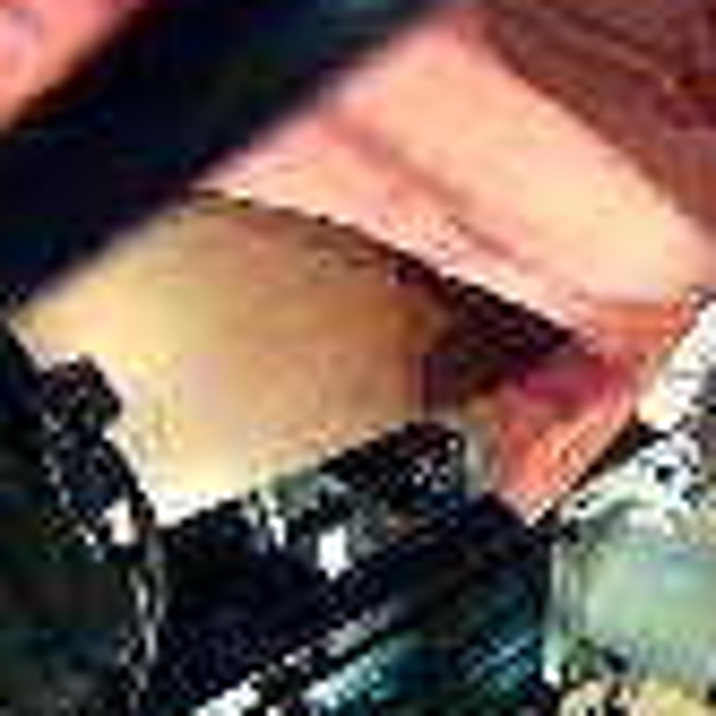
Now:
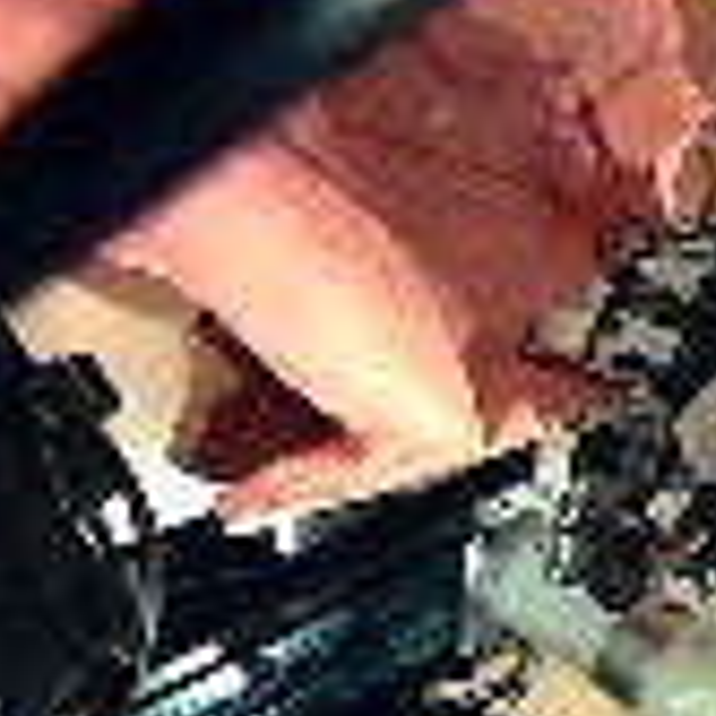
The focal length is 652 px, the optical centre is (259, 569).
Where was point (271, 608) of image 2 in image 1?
[317, 637]
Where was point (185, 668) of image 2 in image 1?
[223, 712]
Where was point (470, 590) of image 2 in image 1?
[555, 602]
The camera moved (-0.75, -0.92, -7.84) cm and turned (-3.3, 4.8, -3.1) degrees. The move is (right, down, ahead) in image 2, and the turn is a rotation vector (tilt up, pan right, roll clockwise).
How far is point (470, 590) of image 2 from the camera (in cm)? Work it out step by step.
Match in image 1: (555, 602)
Lens distortion: too large to triangulate
Depth by eye ≈ 52.6 cm
